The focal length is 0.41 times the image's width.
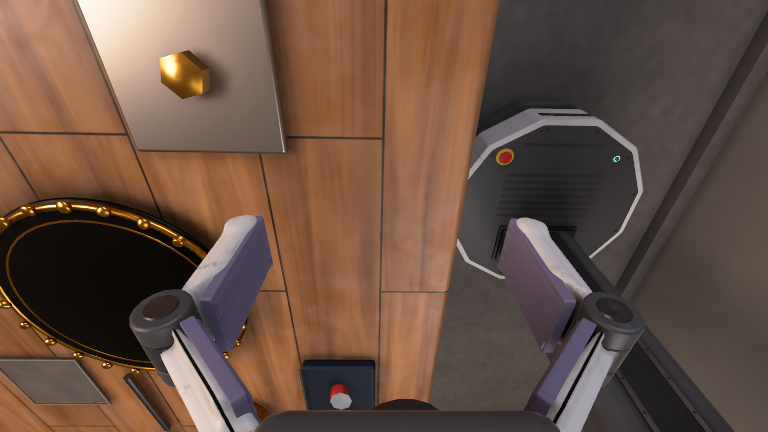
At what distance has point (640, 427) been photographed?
1.749 feet

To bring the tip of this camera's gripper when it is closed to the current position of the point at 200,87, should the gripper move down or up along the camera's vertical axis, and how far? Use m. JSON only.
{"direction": "up", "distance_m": 0.113}

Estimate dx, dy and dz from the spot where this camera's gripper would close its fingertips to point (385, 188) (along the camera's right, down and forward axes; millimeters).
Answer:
(1, -39, 206)

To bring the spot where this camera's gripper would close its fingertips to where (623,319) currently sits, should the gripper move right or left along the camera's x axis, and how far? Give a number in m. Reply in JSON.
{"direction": "right", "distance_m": 0.062}

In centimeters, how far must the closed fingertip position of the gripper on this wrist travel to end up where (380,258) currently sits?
26.0

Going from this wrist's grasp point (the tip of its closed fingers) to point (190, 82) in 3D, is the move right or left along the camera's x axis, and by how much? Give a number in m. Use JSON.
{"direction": "left", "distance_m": 0.152}

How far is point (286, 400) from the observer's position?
1.837ft

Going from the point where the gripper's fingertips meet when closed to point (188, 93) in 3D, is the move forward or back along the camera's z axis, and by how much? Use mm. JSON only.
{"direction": "forward", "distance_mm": 127}

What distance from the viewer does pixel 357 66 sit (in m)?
0.278

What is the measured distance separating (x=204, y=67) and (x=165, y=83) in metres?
0.033

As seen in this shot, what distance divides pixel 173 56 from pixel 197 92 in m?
0.028

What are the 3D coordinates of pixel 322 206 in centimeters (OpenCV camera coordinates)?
(-6.6, -1.0, 35.3)

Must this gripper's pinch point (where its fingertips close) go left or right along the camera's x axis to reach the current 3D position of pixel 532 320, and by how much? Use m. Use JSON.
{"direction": "right", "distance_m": 0.049}

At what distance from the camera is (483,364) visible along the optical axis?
182.3cm

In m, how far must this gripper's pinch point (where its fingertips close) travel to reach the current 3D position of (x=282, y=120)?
0.205

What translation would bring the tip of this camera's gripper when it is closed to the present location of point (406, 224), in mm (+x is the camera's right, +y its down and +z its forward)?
(24, -1, 230)

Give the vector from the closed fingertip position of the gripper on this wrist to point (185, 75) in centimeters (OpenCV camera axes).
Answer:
(-15.4, -11.8, 11.7)

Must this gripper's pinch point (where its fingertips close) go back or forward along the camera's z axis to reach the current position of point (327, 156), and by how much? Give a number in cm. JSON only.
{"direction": "forward", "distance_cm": 18.6}

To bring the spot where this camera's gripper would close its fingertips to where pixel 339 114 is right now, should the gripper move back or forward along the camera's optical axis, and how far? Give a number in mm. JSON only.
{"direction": "forward", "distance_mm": 164}

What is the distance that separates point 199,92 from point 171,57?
0.029 meters
